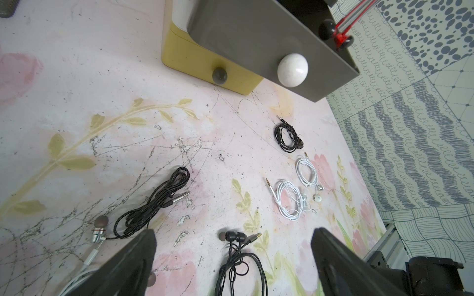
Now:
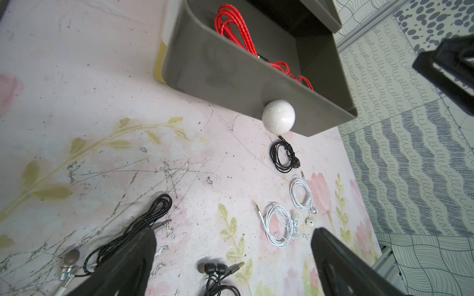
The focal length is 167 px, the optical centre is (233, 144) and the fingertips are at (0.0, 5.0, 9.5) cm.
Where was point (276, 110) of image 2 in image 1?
[291, 60]
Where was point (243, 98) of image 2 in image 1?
[261, 52]
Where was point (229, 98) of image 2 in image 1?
[249, 51]
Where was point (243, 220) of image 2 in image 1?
[255, 194]
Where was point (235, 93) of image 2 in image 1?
[255, 44]
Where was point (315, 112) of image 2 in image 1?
[324, 64]
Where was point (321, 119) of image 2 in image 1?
[329, 73]
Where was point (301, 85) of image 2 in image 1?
[312, 35]
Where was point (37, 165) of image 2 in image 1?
[61, 137]
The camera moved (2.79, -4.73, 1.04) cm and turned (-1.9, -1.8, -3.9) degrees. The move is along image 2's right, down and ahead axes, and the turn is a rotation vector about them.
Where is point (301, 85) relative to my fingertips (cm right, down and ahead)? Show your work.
Same point in image 1: (312, 35)
Lens distortion: small
With the camera's turn undone = (312, 35) rotated by (1.9, 1.8, 3.9) degrees = (328, 31)
Disparity in y = 31 − 85 = -54 px
Pixels from centre = 31 − 144 = -113 px
Depth = (focal length × move down − pixels from centre × move ahead) ÷ disparity = (167 × (-4.73) − (-113) × 1.04) ÷ (-54) = (-789.91 − (-117.52)) ÷ (-54) = -672.39 ÷ (-54) = 12.5 cm
Right of the camera ≈ 5.1 cm
Down from the camera ≈ -4.1 cm
Offset = (right, down, depth) − fingertips = (5.1, -4.1, 12.5) − (0.0, 5.0, 9.5) = (5.1, -9.1, 3.0) cm
Would the fingertips close on that exact spot? no
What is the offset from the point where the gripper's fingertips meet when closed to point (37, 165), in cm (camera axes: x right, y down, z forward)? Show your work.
Same point in image 1: (61, 137)
Lens distortion: small
With the camera's turn undone = (61, 137) rotated by (1.9, 1.8, 3.9) degrees = (72, 121)
Disparity in y = 121 − 165 = -44 px
Pixels from centre = 121 − 144 = -23 px
Depth = (focal length × move down − pixels from centre × move ahead) ÷ disparity = (167 × (-4.73) − (-23) × 1.04) ÷ (-44) = (-789.91 − (-23.92)) ÷ (-44) = -765.99 ÷ (-44) = 17.4 cm
Right of the camera ≈ -20.6 cm
Down from the camera ≈ 2.1 cm
Offset = (right, down, depth) − fingertips = (-20.6, 2.1, 17.4) − (0.0, 5.0, 9.5) = (-20.6, -2.9, 7.9) cm
Would the fingertips close on that exact spot? no
